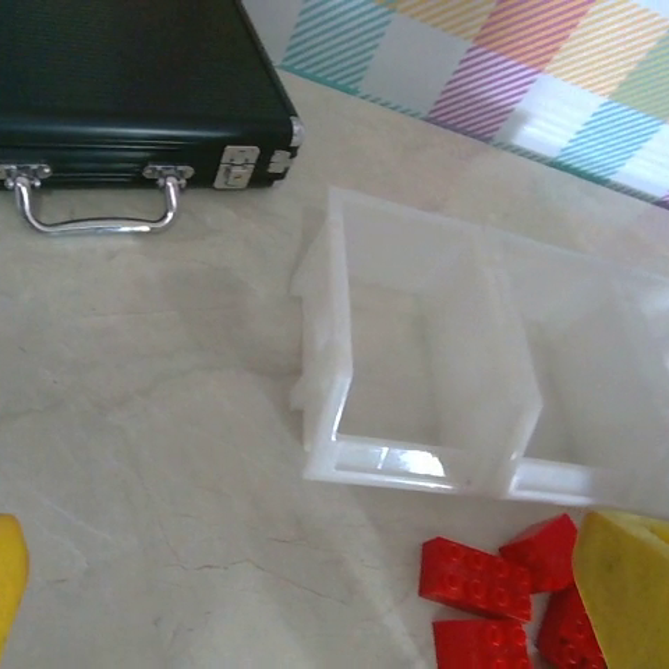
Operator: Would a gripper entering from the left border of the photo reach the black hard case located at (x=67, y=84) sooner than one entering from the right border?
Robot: Yes.
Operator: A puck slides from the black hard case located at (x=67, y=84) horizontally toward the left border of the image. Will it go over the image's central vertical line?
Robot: No.
